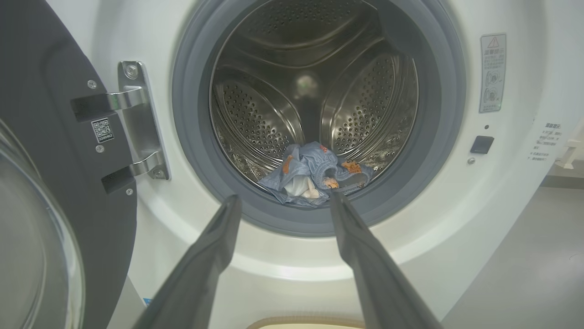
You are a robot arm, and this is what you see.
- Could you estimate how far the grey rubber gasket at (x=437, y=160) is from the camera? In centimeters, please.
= 27.4
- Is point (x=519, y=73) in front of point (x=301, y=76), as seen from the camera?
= yes
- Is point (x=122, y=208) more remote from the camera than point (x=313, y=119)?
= no
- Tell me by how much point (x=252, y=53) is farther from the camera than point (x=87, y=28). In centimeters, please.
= 33.8
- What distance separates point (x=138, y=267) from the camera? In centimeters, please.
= 35.6
